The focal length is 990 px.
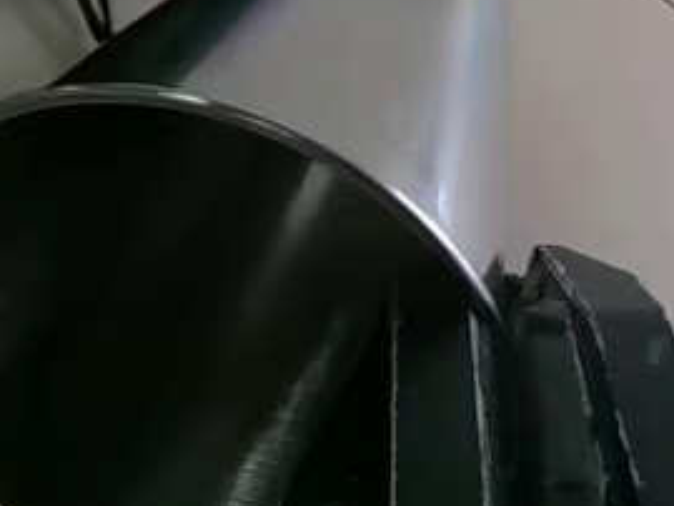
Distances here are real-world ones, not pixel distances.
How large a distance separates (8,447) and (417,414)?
52mm

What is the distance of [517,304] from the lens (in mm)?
81

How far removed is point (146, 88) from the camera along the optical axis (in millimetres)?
74

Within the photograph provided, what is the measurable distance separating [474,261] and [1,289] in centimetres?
4.9

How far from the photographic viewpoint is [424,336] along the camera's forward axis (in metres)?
0.074

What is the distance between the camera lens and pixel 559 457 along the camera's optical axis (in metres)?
0.065

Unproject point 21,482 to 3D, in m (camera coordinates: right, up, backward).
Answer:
(-0.031, -0.023, -0.101)

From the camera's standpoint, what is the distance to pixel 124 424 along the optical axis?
110mm

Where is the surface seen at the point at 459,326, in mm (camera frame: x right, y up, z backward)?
(9, -6, -75)

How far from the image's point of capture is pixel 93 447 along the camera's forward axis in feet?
0.352

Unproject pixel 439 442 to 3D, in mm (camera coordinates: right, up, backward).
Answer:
(7, -12, -64)

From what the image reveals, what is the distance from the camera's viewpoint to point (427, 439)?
65 millimetres

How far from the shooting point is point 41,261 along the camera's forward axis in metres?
0.103

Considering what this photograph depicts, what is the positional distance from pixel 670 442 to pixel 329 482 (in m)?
0.022

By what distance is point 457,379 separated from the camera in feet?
0.228
